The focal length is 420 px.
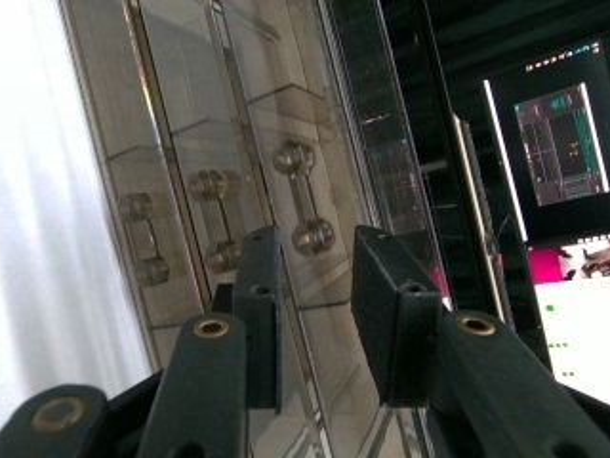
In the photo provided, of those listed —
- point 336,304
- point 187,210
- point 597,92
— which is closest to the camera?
point 336,304

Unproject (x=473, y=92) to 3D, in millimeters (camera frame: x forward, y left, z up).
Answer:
(1664, -660, 536)

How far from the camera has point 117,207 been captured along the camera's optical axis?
16.5 cm

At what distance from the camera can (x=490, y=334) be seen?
0.224 feet

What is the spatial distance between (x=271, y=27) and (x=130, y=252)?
0.333ft

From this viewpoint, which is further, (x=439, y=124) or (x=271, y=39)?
(x=439, y=124)

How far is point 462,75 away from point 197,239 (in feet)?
5.796

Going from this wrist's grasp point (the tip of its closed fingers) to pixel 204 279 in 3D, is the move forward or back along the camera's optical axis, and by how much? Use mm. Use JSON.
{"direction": "forward", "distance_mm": 39}

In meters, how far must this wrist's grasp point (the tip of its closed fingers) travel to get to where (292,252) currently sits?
0.011

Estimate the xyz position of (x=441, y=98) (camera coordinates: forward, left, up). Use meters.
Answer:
(1.156, -0.372, 0.358)

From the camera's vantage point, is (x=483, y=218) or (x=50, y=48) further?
(x=483, y=218)

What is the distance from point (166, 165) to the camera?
0.150m

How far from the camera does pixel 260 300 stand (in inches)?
2.87

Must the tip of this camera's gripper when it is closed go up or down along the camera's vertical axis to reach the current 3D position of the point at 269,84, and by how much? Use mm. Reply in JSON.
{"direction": "up", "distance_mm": 55}

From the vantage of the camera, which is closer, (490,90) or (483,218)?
(483,218)

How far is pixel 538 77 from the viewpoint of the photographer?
4.435 ft

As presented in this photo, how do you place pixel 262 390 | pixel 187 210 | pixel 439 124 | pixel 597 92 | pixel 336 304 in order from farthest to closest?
pixel 597 92, pixel 439 124, pixel 187 210, pixel 336 304, pixel 262 390

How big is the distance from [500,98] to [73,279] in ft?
4.970

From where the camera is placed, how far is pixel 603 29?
1500 millimetres

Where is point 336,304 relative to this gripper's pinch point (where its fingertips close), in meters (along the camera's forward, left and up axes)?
(0.008, -0.007, -0.013)

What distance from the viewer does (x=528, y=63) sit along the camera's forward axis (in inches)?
53.43

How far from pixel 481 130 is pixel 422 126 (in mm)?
218

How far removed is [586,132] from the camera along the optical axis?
1.325 metres

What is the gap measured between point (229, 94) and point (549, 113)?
58.62 inches

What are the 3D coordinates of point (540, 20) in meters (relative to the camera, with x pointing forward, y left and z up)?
(1.558, -0.858, 0.764)

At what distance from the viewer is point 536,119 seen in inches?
53.82
